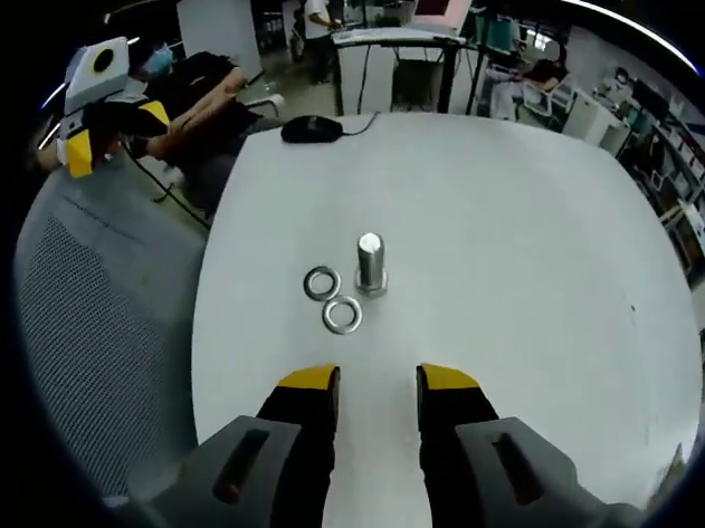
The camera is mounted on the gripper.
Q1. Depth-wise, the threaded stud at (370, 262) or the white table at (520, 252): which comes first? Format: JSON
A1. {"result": "threaded stud"}

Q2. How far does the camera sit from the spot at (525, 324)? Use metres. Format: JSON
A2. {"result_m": 0.19}

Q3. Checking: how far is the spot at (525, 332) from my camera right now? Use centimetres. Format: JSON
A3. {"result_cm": 18}

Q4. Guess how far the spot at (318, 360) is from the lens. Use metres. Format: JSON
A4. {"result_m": 0.19}

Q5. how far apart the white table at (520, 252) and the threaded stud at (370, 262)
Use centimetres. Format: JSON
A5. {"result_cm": 19}

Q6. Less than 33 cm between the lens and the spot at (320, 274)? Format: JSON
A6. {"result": true}

